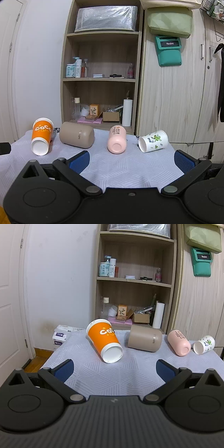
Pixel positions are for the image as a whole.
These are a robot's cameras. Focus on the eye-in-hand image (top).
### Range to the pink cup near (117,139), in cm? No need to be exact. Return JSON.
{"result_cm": 39}

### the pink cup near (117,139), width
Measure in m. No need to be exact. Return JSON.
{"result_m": 0.06}

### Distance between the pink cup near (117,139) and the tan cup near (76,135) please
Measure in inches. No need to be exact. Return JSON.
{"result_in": 5}

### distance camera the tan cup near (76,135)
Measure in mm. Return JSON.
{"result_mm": 384}

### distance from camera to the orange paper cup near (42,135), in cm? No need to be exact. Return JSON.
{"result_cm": 34}

